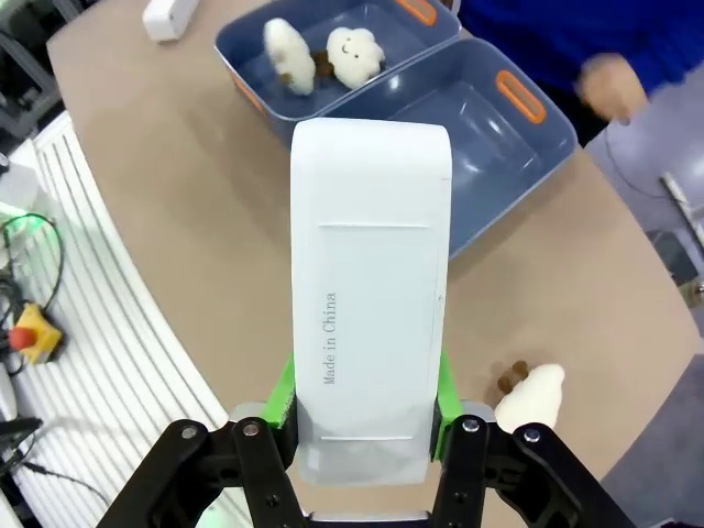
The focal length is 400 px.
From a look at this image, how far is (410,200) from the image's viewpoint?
106 millimetres

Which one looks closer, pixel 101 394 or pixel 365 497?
pixel 365 497

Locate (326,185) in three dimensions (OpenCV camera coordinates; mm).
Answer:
(-7, -22, 104)

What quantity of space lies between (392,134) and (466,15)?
0.706 metres

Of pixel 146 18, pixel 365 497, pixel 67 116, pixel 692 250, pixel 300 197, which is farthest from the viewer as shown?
pixel 692 250

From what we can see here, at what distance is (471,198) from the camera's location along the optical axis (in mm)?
475

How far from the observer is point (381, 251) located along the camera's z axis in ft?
0.355

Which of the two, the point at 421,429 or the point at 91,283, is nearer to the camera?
the point at 421,429

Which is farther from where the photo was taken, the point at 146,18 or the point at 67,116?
the point at 67,116

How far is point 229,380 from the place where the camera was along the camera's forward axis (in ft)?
1.412

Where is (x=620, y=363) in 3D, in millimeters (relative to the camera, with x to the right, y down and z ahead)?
(359, 126, 445)

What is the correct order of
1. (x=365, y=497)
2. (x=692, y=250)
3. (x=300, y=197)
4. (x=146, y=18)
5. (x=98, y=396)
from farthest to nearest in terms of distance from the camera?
(x=692, y=250) > (x=98, y=396) > (x=146, y=18) > (x=365, y=497) > (x=300, y=197)

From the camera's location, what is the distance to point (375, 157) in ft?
0.337

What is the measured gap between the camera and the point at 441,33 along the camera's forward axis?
0.477 m

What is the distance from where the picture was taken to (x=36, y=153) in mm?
649

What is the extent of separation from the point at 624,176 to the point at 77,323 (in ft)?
6.481

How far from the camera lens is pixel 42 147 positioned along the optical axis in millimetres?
656

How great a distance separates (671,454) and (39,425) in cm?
220.9

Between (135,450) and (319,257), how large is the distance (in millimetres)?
629

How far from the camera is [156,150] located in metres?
0.489

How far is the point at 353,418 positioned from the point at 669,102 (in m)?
2.491

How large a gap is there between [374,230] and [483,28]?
2.269 feet

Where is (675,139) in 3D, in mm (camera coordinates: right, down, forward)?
(1695, -688, 1536)
